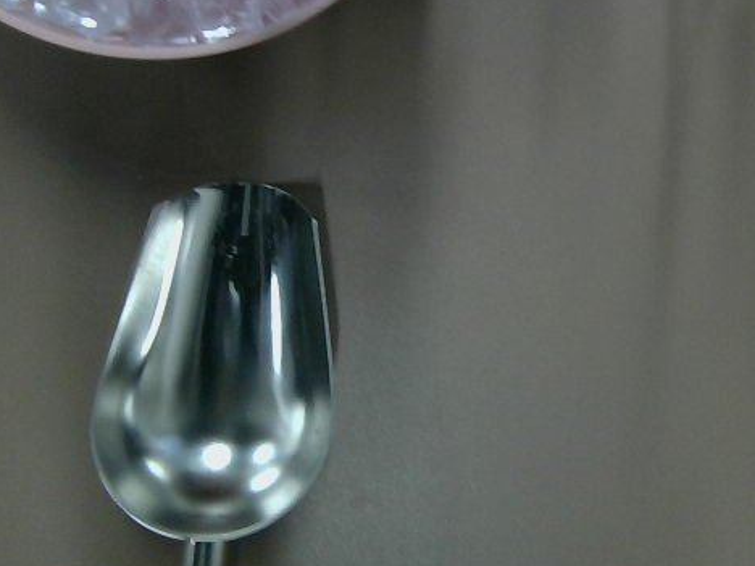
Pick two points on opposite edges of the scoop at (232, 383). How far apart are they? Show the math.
Physical span ≈ 9.6 cm
Edge pixels: (99, 383), (331, 383)
Span in the image = 331 - 99 = 232 px
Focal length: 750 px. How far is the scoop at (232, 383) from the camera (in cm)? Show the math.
Depth = focal length · physical span / span in the image = 750 · 9.6 / 232 = 31.0 cm
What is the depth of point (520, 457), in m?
0.360
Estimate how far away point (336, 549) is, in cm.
35.4
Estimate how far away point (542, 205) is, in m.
0.355
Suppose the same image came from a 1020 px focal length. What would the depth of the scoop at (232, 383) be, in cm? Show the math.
Depth = focal length · physical span / span in the image = 1020 · 9.6 / 232 = 42.2 cm
